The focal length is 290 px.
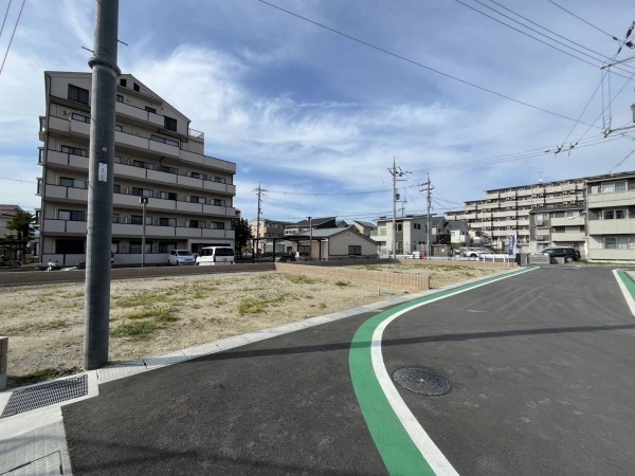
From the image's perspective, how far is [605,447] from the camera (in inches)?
95.3

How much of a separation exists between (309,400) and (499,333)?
4.59m

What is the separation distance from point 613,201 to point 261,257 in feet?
129

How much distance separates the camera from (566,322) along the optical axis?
6.83 metres

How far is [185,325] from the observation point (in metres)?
6.25

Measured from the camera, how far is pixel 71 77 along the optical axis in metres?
22.6

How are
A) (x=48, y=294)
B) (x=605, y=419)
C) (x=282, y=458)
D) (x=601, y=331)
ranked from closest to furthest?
(x=282, y=458) < (x=605, y=419) < (x=601, y=331) < (x=48, y=294)

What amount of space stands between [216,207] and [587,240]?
40.8 metres

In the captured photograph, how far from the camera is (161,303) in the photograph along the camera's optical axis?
28.4 feet

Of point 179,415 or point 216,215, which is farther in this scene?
point 216,215

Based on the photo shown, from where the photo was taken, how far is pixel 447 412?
9.78ft

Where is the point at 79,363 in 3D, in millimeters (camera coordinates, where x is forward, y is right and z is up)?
(4133, -3346, -1766)

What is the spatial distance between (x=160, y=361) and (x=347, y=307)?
5.45 metres

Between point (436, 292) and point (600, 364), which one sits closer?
point (600, 364)

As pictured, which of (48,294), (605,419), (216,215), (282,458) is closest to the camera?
(282,458)

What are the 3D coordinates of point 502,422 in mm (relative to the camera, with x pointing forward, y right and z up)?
(2797, 1760, -1760)

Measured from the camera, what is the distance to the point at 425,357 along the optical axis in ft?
14.8

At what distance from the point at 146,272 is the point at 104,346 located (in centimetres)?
1343

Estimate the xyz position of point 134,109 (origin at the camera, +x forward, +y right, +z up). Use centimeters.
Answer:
(2542, -1582, 1114)

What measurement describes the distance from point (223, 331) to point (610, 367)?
20.4ft

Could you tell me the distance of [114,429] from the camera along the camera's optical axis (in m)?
2.59

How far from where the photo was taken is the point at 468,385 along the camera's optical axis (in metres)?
3.57

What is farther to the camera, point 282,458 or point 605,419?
point 605,419
